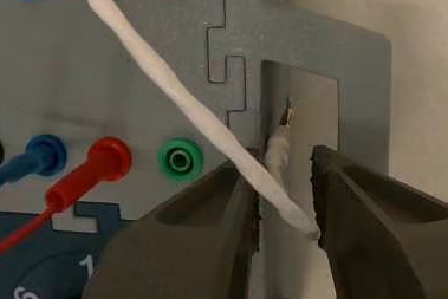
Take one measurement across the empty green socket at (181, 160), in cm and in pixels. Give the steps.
Real size ≈ 1.4 cm
Endpoints: (157, 160), (203, 160)
Size in pixels = 203 - 157 = 46 px
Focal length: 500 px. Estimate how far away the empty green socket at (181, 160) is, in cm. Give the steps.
Depth = focal length * real size / size in pixels = 500 * 1.4 / 46 = 15.2 cm
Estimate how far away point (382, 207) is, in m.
0.096
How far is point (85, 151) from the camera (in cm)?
16.0
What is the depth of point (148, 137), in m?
0.156
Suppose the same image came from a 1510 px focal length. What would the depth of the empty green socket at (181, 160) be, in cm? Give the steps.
Depth = focal length * real size / size in pixels = 1510 * 1.4 / 46 = 46.0 cm
